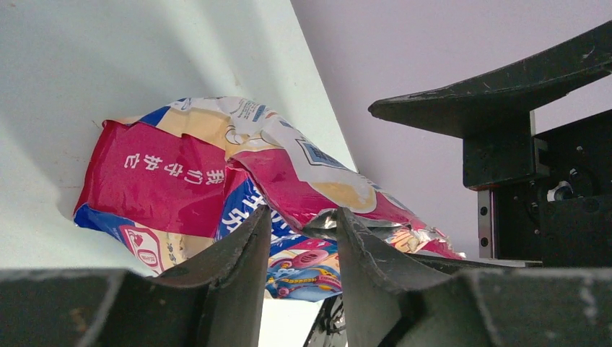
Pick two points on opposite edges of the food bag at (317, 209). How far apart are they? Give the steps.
Physical size: about 32.5 cm
Opposite edges: (90, 163), (444, 236)
Size in pixels = sqrt((444 - 90)^2 + (236 - 163)^2) = 361 px
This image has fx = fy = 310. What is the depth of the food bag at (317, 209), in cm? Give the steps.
Depth = focal length * physical size / size in pixels = 310 * 32.5 / 361 = 27.9 cm
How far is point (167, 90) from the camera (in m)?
0.38
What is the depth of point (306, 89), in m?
0.65
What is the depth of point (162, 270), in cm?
28.2
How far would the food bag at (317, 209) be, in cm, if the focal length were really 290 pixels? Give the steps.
Depth = focal length * physical size / size in pixels = 290 * 32.5 / 361 = 26.1 cm
